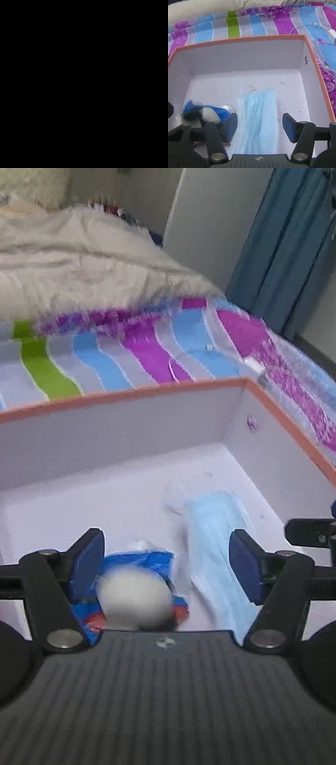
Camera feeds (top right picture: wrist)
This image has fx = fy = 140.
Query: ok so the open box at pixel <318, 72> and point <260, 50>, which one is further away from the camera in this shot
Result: point <260, 50>
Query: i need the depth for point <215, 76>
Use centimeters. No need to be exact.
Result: 40 centimeters
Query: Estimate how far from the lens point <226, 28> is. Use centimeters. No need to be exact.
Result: 54 centimeters
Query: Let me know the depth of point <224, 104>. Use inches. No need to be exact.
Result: 14 inches
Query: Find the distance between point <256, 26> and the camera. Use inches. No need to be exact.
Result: 20 inches
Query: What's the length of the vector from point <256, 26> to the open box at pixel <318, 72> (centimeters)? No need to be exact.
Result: 36 centimeters
